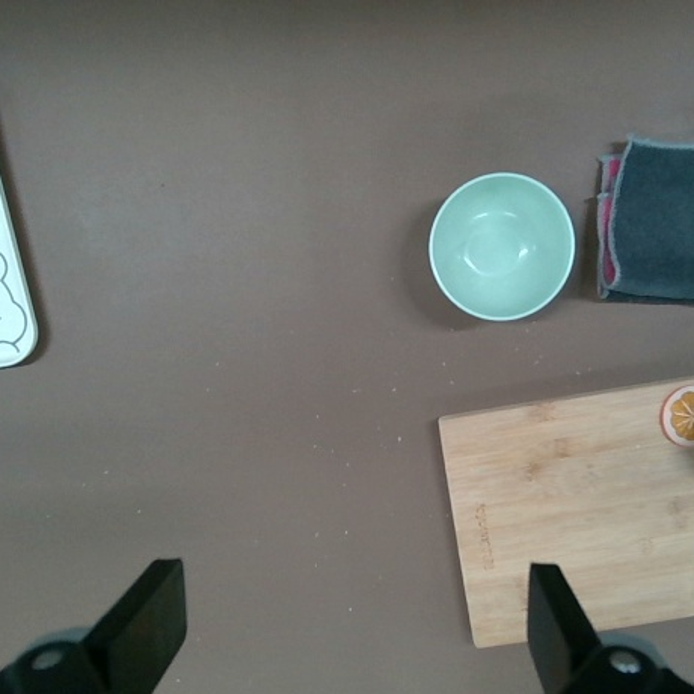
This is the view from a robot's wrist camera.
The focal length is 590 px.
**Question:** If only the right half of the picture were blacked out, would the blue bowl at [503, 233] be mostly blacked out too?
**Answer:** yes

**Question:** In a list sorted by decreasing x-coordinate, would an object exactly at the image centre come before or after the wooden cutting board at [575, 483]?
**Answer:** after

